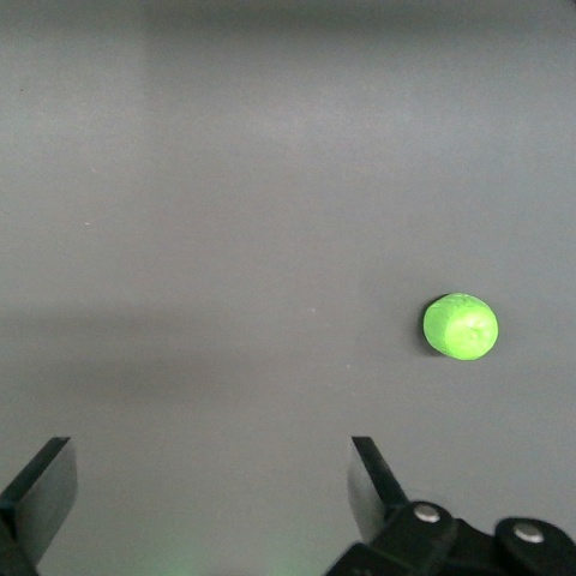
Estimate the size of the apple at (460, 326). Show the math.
Real size ≈ 7.7 cm
Edges: (460, 293), (460, 360)
Apparent size = 360 - 293 = 67 px
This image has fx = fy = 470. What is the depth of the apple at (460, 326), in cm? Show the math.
Distance = focal length * real size / apparent size = 470 * 7.7 / 67 = 54.0 cm
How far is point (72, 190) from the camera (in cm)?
54.8
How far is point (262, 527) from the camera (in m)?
0.645
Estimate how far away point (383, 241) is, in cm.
55.4
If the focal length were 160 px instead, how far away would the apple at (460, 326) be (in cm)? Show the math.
Distance = focal length * real size / apparent size = 160 * 7.7 / 67 = 18.4 cm
